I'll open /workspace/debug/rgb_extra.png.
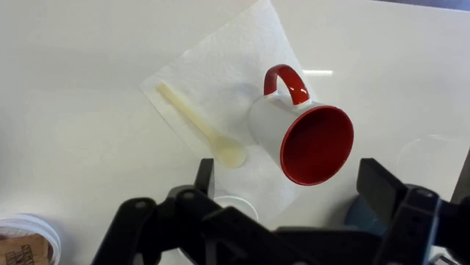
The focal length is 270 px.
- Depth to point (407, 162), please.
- approx. 0.494 metres
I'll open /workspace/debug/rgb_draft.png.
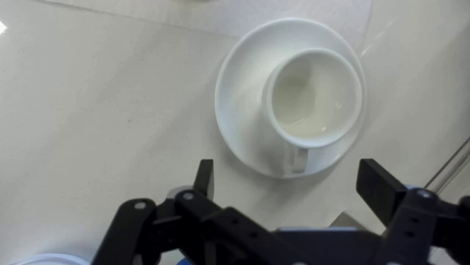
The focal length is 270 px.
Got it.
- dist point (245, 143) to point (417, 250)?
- approx. 0.141 metres
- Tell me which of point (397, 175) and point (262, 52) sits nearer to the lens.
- point (262, 52)
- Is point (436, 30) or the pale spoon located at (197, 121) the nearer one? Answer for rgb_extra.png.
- the pale spoon located at (197, 121)
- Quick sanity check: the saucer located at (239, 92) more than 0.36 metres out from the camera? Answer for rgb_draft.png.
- no
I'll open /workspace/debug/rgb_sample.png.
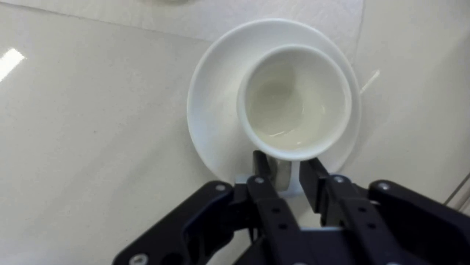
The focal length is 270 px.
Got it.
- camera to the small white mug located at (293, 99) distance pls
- approx. 0.190 metres
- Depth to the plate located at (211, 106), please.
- approx. 0.182 metres
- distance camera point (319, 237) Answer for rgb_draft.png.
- approx. 0.093 metres
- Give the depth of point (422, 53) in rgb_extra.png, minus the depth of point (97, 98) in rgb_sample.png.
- 0.232 metres
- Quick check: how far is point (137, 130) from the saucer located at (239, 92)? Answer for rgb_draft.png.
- approx. 0.084 metres
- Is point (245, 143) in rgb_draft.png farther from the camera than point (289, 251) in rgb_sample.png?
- yes
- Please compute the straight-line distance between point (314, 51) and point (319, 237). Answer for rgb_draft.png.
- approx. 0.115 metres
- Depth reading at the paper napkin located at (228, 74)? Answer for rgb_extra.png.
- approx. 0.329 metres
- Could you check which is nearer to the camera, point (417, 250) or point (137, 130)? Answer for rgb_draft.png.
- point (417, 250)
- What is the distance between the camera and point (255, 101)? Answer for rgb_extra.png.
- approx. 0.353 metres
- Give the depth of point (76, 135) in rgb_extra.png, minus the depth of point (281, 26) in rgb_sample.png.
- 0.115 metres
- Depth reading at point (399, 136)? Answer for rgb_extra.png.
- approx. 0.465 metres
